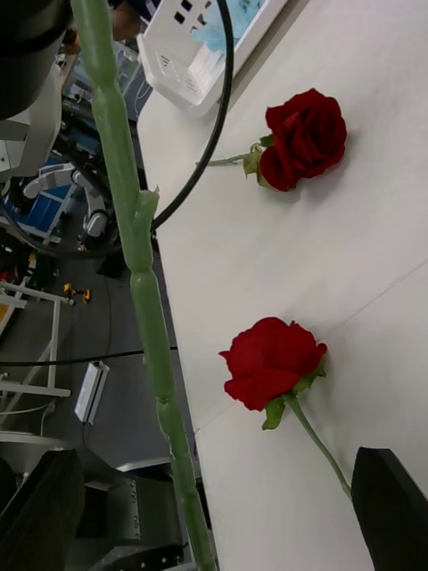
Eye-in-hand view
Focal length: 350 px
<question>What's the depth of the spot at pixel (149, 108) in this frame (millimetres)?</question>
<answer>~932 mm</answer>
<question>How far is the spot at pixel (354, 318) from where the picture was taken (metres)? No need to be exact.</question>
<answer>~0.30 m</answer>
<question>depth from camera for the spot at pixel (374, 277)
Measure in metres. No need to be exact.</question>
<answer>~0.29 m</answer>
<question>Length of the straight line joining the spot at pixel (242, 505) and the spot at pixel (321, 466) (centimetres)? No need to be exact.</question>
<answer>~10 cm</answer>
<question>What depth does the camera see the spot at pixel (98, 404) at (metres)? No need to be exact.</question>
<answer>~2.39 m</answer>
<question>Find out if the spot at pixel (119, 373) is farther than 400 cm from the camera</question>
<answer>No</answer>
